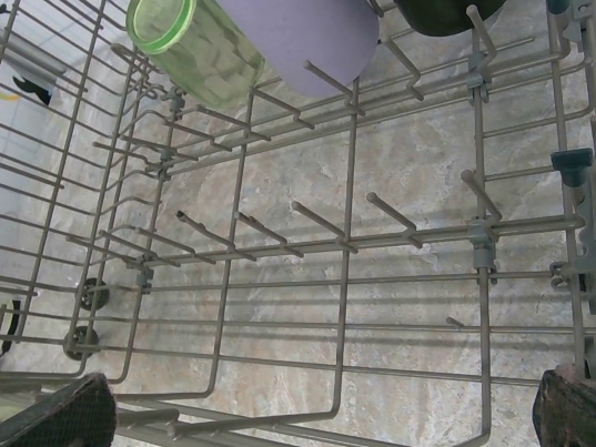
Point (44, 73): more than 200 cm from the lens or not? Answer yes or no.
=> No
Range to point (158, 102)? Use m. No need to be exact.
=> 0.55 m
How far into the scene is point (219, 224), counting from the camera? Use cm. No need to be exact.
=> 42 cm
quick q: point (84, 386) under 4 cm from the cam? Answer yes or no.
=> No
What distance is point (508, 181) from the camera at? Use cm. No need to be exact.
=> 28 cm
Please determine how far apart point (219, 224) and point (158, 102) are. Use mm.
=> 225 mm
